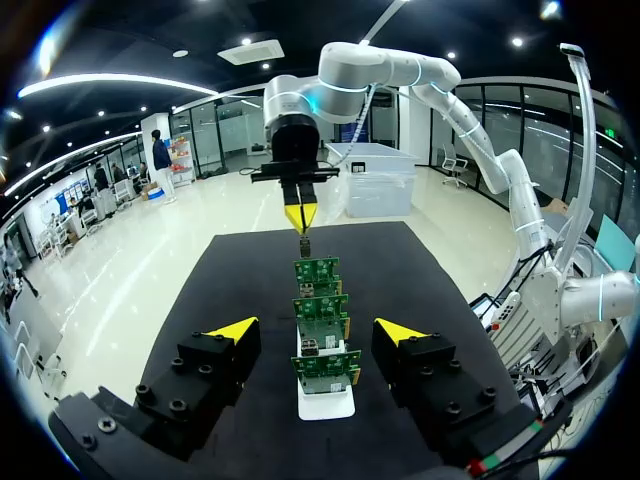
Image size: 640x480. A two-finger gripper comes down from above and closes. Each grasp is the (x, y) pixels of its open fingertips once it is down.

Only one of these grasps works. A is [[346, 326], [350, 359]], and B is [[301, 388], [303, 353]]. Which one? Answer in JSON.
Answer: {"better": "B", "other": "finger_hits_object"}

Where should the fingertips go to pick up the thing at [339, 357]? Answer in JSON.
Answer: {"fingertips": [[289, 363], [364, 366]]}

